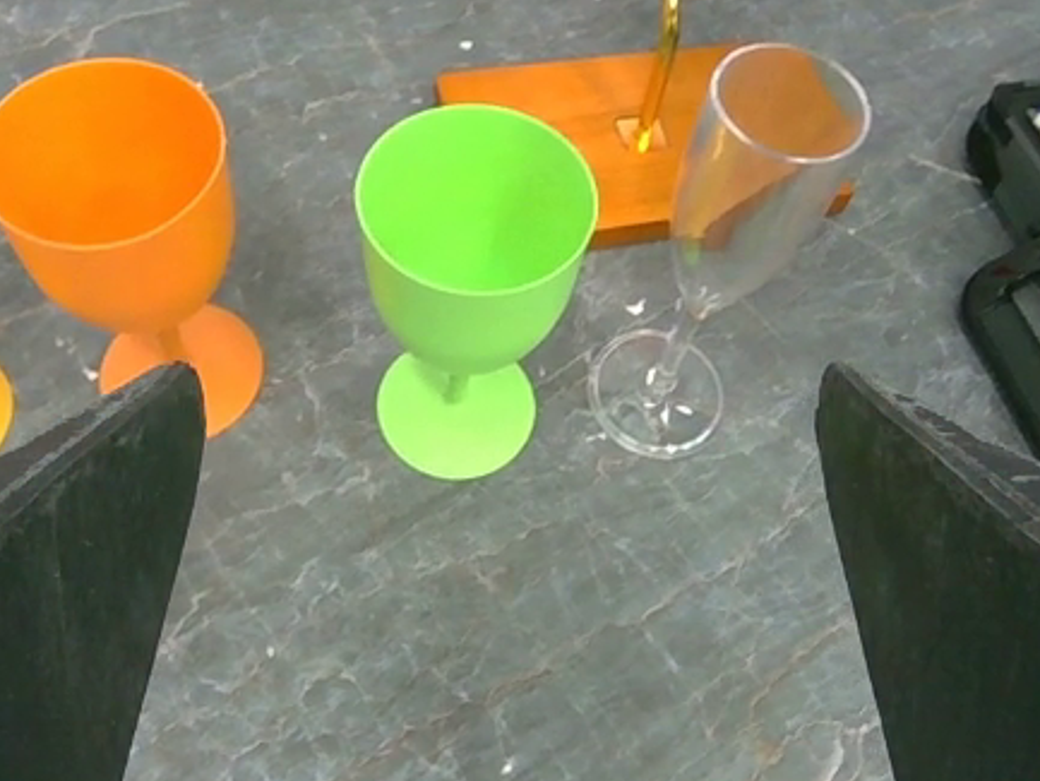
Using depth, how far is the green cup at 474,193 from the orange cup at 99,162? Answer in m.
0.146 m.
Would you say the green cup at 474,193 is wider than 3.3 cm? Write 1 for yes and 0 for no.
1
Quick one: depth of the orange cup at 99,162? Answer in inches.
15.8 in.
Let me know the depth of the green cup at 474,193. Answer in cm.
40.7 cm.
